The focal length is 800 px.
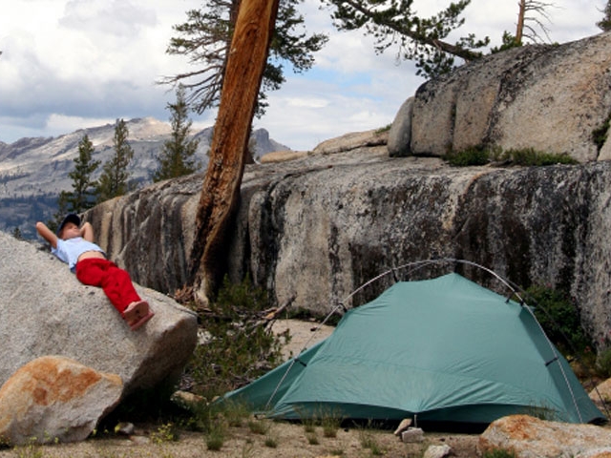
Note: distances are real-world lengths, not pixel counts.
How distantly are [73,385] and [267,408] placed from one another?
300 centimetres

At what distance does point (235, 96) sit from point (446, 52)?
694 centimetres

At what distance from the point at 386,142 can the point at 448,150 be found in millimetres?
3789

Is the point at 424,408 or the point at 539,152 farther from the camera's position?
the point at 539,152

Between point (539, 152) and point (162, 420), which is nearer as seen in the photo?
point (162, 420)

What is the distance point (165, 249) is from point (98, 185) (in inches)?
1286

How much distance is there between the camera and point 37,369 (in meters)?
6.72

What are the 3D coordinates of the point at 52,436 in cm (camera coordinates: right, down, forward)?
(-208, 171, 653)

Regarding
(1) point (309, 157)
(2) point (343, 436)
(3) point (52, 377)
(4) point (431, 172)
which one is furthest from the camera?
(1) point (309, 157)

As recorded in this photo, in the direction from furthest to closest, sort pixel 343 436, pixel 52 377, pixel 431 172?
pixel 431 172, pixel 343 436, pixel 52 377

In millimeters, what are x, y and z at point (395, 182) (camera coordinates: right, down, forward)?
(1655, -851, 14811)

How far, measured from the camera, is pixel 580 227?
11435mm

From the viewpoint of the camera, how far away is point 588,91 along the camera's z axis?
605 inches

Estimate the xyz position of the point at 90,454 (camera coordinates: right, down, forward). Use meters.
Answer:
(-1.70, 1.78, 6.28)

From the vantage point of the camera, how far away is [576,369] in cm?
1085

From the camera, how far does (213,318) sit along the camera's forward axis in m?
12.4

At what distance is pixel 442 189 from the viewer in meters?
13.8

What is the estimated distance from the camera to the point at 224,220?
57.4ft

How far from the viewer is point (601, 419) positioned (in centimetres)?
874

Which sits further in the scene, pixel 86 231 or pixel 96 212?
pixel 96 212

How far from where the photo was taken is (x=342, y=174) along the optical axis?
16647 millimetres

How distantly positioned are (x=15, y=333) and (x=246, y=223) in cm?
1035

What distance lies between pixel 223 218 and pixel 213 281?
145cm
